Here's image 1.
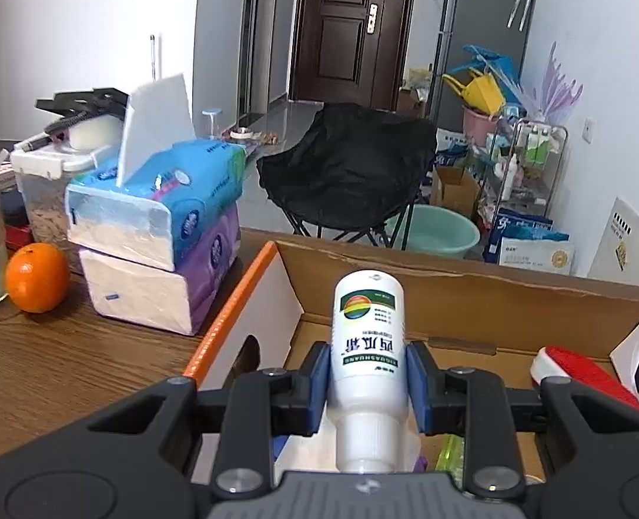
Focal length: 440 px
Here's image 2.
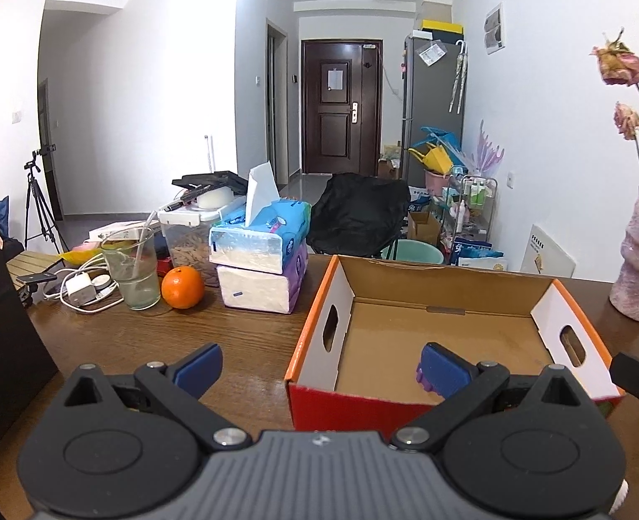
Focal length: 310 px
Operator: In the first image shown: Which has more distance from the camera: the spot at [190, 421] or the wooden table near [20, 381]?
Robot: wooden table near [20, 381]
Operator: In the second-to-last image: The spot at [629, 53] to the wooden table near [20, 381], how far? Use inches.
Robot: 68.6
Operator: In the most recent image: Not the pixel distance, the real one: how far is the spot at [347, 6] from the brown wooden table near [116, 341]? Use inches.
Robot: 183.2
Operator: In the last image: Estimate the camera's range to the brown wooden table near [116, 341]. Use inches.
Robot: 13.7
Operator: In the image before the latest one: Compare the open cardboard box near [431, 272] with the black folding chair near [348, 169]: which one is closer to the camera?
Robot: open cardboard box
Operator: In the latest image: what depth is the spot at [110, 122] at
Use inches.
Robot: 99.5
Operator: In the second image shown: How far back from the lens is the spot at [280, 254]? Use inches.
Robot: 14.5
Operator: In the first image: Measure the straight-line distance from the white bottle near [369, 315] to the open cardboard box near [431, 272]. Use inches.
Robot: 7.5
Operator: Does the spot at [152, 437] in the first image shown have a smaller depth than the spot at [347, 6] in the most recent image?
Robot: yes
